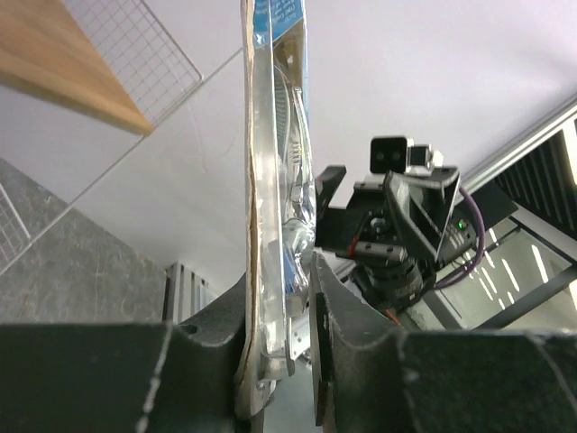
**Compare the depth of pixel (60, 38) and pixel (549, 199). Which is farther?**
Probably pixel (549, 199).

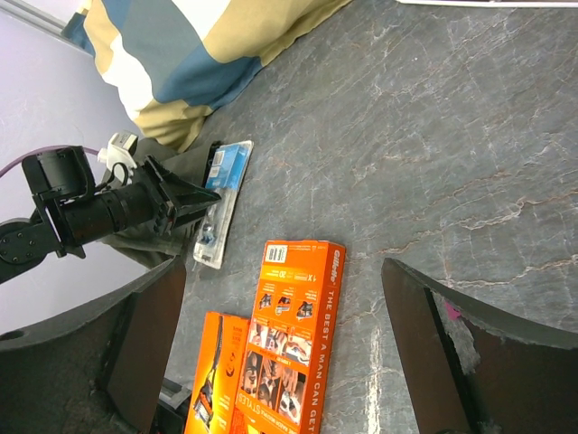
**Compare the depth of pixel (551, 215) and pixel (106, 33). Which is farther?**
Probably pixel (106, 33).

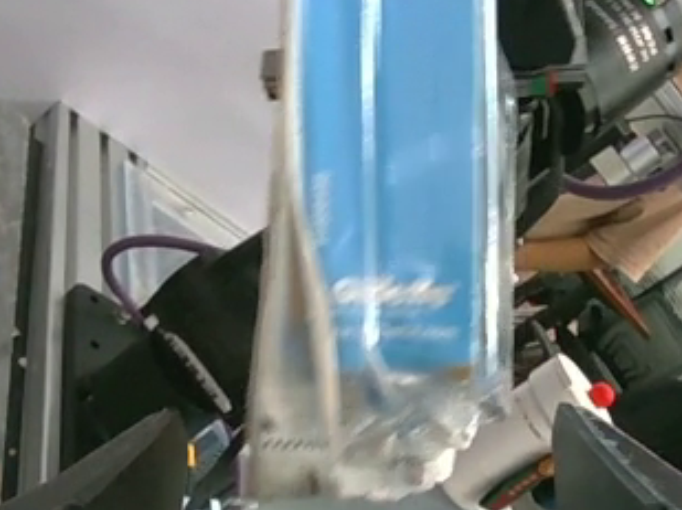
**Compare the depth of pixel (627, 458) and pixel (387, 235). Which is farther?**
Probably pixel (627, 458).

